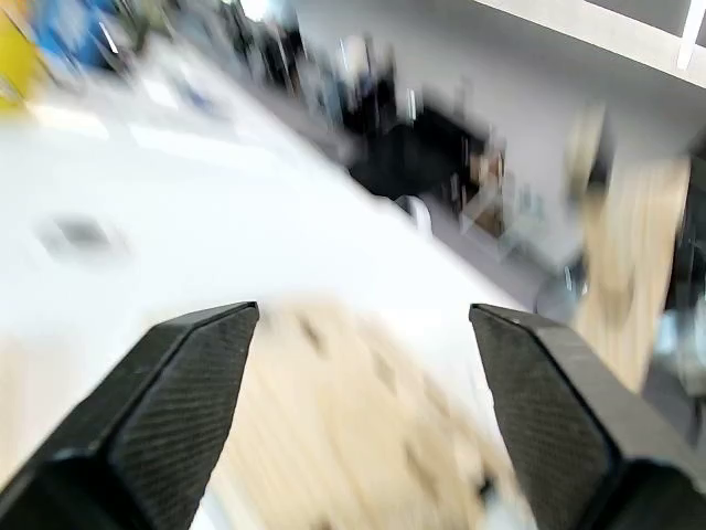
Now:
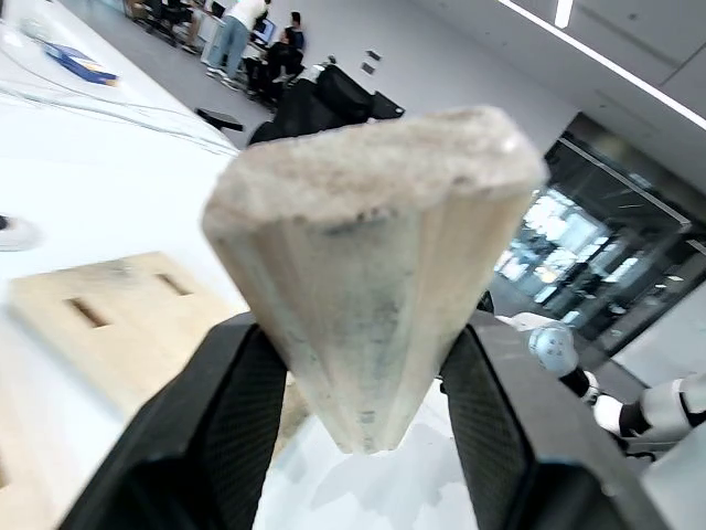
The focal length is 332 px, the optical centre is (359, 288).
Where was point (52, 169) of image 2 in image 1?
[158, 179]
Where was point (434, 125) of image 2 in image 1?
moved
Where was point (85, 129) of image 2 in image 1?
[195, 144]
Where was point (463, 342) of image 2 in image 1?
on the gripper
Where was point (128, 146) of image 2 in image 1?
[233, 161]
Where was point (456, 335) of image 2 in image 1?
on the gripper
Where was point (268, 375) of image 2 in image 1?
on the gripper
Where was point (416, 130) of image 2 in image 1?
moved
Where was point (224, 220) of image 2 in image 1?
moved
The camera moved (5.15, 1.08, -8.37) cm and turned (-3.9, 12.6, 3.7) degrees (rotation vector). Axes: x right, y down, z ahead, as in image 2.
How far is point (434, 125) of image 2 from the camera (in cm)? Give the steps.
In image 1: it moved, so can't triangulate
Depth ≈ 4.8 cm
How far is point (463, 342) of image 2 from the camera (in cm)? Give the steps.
In image 1: it moves with the camera, so can't triangulate
Depth ≈ 7.4 cm
